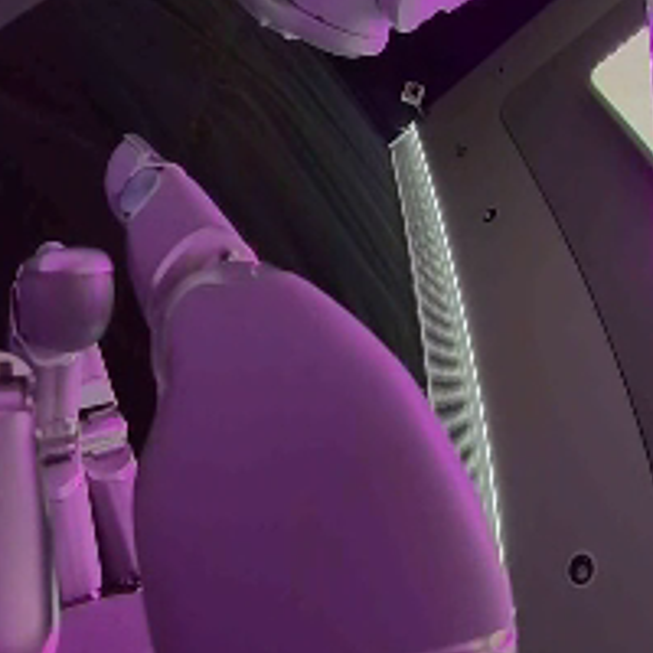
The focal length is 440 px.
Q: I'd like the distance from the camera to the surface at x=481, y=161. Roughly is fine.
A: Approx. 2.6 m.
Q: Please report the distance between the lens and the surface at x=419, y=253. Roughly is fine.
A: Approx. 2.6 m.
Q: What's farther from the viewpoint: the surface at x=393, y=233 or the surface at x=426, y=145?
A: The surface at x=426, y=145.
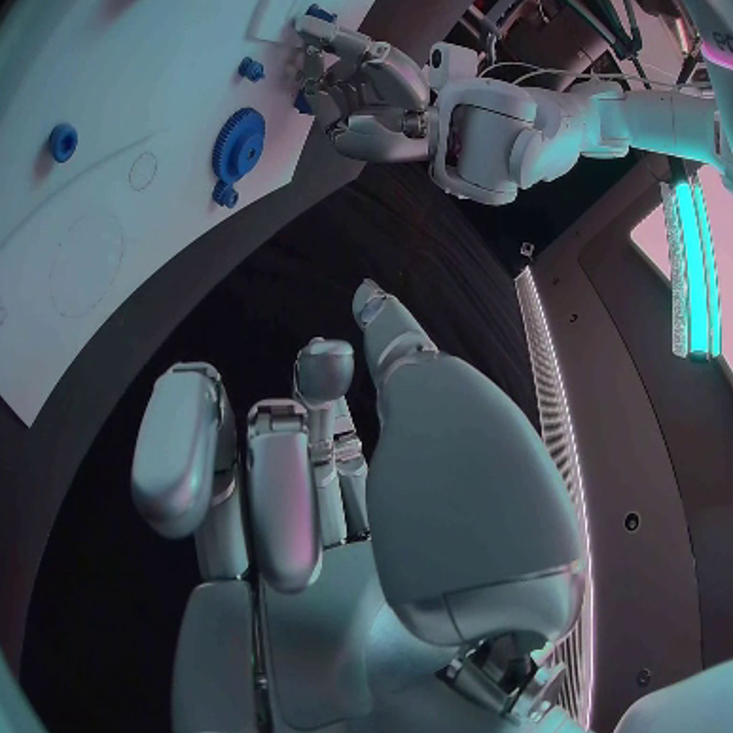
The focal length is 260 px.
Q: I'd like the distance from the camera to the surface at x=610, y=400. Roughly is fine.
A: Approx. 1.2 m.
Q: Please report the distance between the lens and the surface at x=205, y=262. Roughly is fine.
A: Approx. 0.3 m.
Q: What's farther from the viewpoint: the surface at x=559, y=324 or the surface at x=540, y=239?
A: The surface at x=540, y=239.
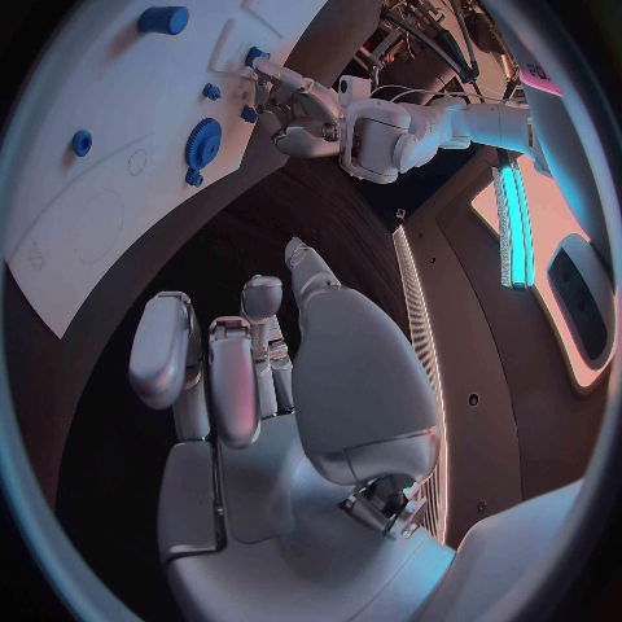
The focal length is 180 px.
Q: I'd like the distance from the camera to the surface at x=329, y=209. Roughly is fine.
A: Approx. 1.6 m.
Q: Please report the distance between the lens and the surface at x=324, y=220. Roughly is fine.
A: Approx. 1.4 m.
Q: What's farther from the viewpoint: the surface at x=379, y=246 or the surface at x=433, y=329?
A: The surface at x=379, y=246.
